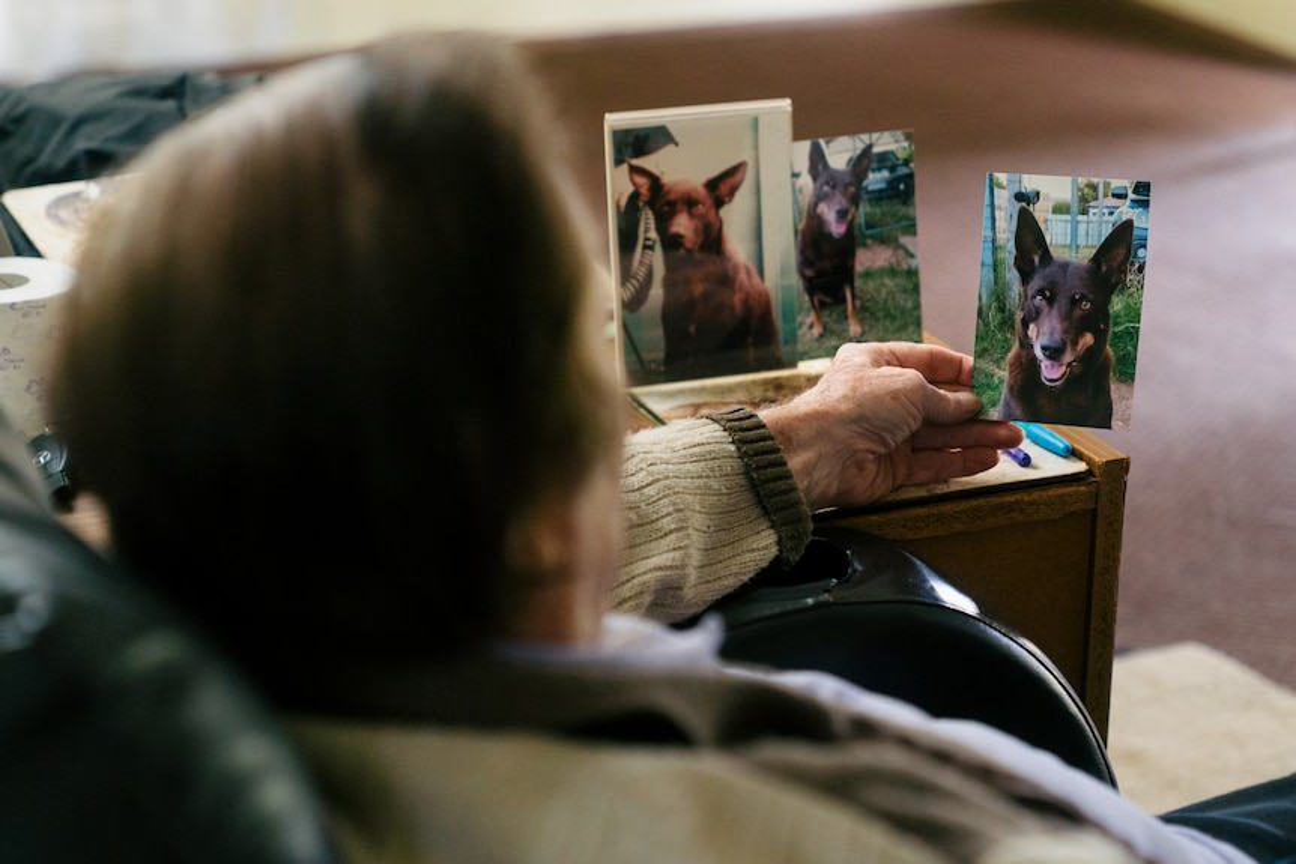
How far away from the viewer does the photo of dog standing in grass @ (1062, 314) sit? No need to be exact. Approximately 123 cm.
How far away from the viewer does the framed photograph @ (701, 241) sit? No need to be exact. Approximately 140 cm.
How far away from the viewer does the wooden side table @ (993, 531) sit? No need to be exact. Approximately 128 cm.
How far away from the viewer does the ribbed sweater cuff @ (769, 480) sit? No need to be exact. Approximately 119 cm.
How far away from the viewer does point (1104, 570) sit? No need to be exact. Approximately 130 cm.
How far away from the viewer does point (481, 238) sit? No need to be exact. Approximately 76 cm.
